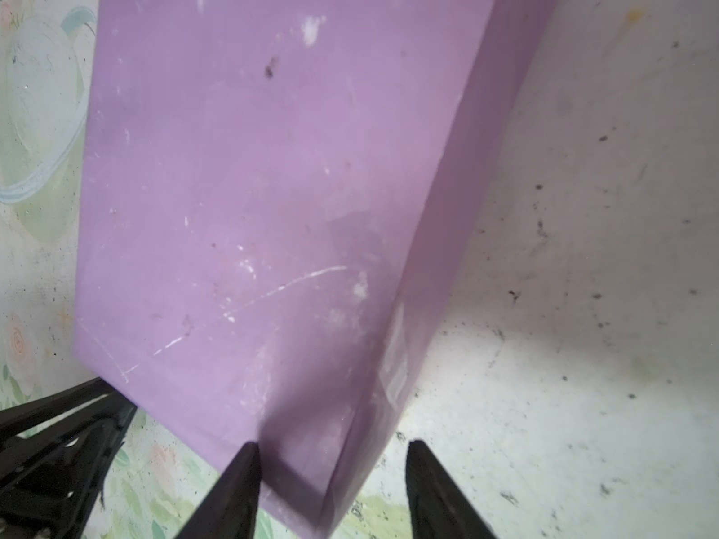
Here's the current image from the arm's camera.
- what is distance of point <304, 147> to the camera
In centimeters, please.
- 7.6 centimeters
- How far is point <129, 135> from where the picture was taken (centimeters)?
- 10.2 centimeters
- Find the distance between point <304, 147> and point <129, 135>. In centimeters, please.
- 7.3 centimeters
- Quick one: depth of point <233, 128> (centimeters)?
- 8.4 centimeters
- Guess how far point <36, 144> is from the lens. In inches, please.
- 11.1 inches
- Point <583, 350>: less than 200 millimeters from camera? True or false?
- true
